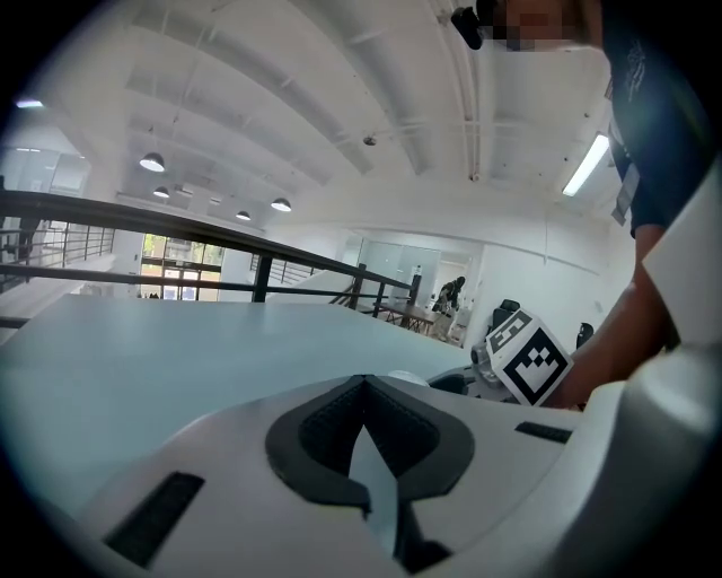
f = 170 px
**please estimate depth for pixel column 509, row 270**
That's 248.8 cm.

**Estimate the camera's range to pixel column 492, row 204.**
The camera is 254.6 cm from pixel column 492, row 204.

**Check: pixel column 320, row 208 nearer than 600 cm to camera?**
Yes

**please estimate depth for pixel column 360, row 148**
Maybe 305.7 cm.

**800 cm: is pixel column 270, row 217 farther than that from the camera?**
No

